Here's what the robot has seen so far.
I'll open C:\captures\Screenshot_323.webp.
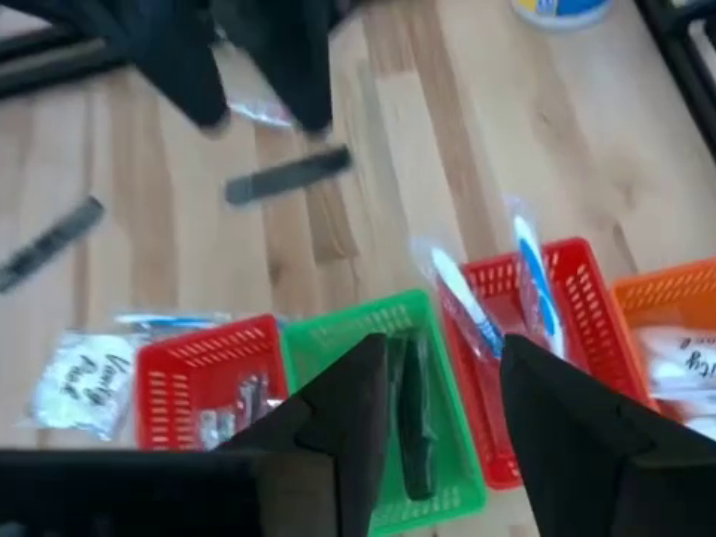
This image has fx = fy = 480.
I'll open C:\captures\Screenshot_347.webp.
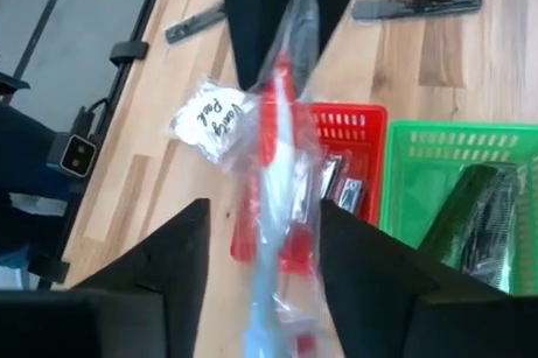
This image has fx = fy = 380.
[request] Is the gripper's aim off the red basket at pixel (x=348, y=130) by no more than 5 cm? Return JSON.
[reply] {"result": false}
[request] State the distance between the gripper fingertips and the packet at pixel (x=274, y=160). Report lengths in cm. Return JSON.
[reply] {"result_cm": 2.1}
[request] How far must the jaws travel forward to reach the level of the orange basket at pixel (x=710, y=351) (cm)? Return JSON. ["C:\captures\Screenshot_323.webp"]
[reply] {"result_cm": 17.5}
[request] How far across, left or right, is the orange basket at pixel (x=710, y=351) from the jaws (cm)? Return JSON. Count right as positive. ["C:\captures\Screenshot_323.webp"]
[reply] {"right_cm": 19.0}
